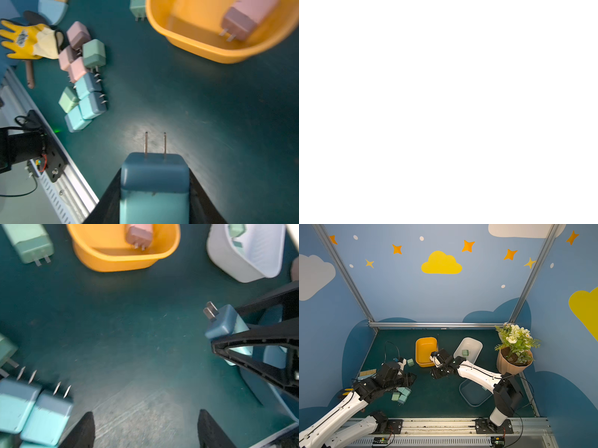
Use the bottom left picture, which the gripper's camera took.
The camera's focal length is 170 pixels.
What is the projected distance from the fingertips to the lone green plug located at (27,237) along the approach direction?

17.1 cm

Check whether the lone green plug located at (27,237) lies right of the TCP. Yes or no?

no

